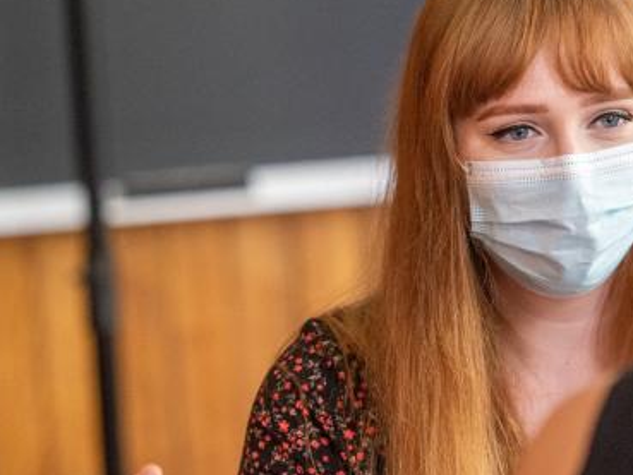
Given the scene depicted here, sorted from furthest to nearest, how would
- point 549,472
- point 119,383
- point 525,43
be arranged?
point 119,383
point 525,43
point 549,472

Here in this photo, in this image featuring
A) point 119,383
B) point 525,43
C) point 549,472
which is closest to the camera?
point 549,472

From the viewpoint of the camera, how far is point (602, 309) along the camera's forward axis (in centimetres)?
326

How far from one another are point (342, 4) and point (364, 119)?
0.61ft

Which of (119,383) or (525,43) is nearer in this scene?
(525,43)

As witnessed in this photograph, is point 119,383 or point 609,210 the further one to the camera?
point 119,383

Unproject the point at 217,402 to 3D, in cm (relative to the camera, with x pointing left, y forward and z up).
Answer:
(16, 595, -26)

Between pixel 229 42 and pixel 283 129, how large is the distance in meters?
0.17

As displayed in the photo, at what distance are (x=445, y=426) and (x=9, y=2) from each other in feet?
9.43

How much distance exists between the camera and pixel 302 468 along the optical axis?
304cm

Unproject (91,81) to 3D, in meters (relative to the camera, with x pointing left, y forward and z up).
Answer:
(0.31, 5.13, 0.21)

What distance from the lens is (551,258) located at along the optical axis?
10.1ft

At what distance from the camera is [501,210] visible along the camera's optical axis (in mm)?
3064

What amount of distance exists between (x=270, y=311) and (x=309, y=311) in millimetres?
71

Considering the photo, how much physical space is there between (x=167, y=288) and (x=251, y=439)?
2.80m

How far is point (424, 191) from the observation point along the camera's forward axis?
3.14 m

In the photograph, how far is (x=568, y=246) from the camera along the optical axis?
306cm

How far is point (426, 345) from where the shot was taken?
10.2ft

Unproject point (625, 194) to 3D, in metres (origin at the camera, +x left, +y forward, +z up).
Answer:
(-0.25, 3.08, 0.03)

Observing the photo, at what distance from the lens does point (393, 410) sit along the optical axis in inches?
121

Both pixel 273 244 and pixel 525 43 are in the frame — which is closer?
pixel 525 43

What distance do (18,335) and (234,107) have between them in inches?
19.6

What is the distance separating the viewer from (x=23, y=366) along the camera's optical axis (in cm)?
585
